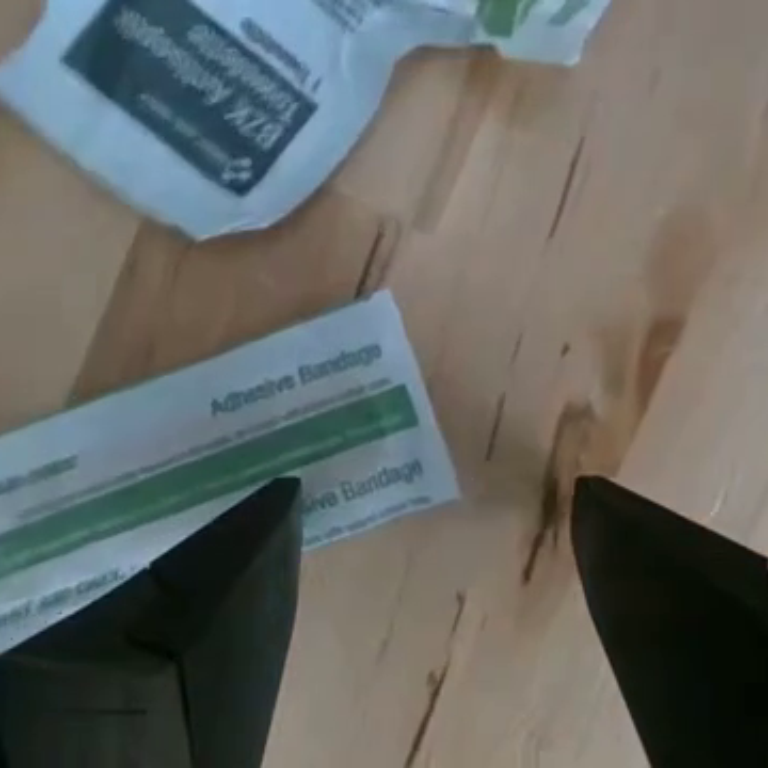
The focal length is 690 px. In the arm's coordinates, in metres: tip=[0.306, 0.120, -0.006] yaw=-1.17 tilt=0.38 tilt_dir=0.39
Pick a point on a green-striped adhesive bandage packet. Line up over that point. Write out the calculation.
Green-striped adhesive bandage packet: at (20, 525)
Going straight down, the gripper lands at: (446, 497)
Gap right in the picture: about -0.067 m
Gap up in the picture: about -0.004 m
Picture right, in the arm's axes = (cos(yaw), sin(yaw)) = (cos(-1.17), sin(-1.17)) = (0.390, -0.921)
Picture up, in the arm's axes = (-sin(yaw), cos(yaw)) = (0.921, 0.390)
Move = gap right * picture right + gap up * picture up = -0.067 * (0.390, -0.921) + (-0.004) * (0.921, 0.390) = (-0.030, 0.060) m
Goal = tip + move = (0.306, 0.120) + (-0.030, 0.060) = (0.276, 0.180) m
Length of the move = sqrt((-0.030)^2 + 0.060^2) = 0.067 m
Lined up already (within 0.02 m)? 0.067 >= 0.02, so no
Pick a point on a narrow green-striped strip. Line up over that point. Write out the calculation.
Narrow green-striped strip: at (376, 417)
Going straight down, the gripper lands at: (446, 497)
Gap right in the picture: about -0.012 m
Gap up in the picture: about 0.013 m
Picture right, in the arm's axes = (cos(yaw), sin(yaw)) = (cos(-1.17), sin(-1.17)) = (0.390, -0.921)
Picture up, in the arm's axes = (-sin(yaw), cos(yaw)) = (0.921, 0.390)
Move = gap right * picture right + gap up * picture up = -0.012 * (0.390, -0.921) + 0.013 * (0.921, 0.390) = (0.007, 0.016) m
Goal = tip + move = (0.306, 0.120) + (0.007, 0.016) = (0.313, 0.136) m
Length of the move = sqrt(0.007^2 + 0.016^2) = 0.017 m
Lined up already (within 0.02 m)? 0.017 < 0.02, so yes
